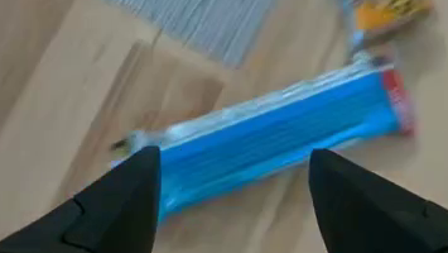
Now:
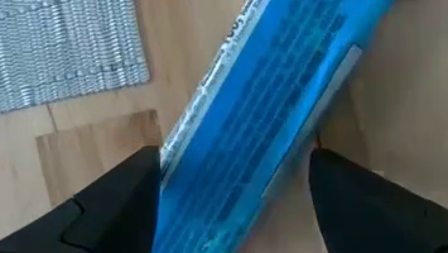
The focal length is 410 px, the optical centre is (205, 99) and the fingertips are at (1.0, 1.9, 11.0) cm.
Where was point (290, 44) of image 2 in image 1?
[322, 117]
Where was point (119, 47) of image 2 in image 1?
[233, 34]
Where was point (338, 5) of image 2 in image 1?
[364, 115]
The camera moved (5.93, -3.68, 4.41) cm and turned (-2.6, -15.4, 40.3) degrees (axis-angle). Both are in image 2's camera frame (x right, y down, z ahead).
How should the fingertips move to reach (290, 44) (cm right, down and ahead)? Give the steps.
Match in image 1: (322, 117)
Lens distortion: small
Corrected for the turn = (322, 117) rotated by (2.6, 15.4, -40.3) degrees = (420, -29)
Parallax in x = 420 - 290 = 130 px
Pixels from centre = 420 - 205 = 215 px
Depth = (focal length · move right - pixels from centre · move ahead) / parallax = (410 · 5.93 - 215 · 4.41) / 130 = (2431.3 - 948.15) / 130 = 1483.15 / 130 = 11.4 cm
Right of the camera = (x - centre x) · depth / focal length = (290 - 205) · 11.4 / 410 = 2.4 cm
Down from the camera = (y - centre y) · depth / focal length = (44 - 99) · 11.4 / 410 = -1.5 cm
From the fingertips = (right, down, depth) - fingertips = (2.4, -1.5, 11.4) - (1.0, 1.9, 11.0) = (1.4, -3.4, 0.4) cm
Would closing now pinch that exact spot? no
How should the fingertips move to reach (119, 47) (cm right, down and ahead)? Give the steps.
Match in image 1: (233, 34)
Lens distortion: small
Corrected for the turn = (233, 34) rotated by (2.6, 15.4, -40.3) degrees = (281, -28)
Parallax in x = 281 - 119 = 162 px
Pixels from centre = 281 - 205 = 76 px
Depth = (focal length · move right - pixels from centre · move ahead) / parallax = (410 · 5.93 - 76 · 4.41) / 162 = (2431.3 - 335.16) / 162 = 2096.14 / 162 = 12.9 cm
Right of the camera = (x - centre x) · depth / focal length = (119 - 205) · 12.9 / 410 = -2.7 cm
Down from the camera = (y - centre y) · depth / focal length = (47 - 99) · 12.9 / 410 = -1.6 cm
From the fingertips = (right, down, depth) - fingertips = (-2.7, -1.6, 12.9) - (1.0, 1.9, 11.0) = (-3.7, -3.5, 1.9) cm
Would closing now pinch that exact spot? no
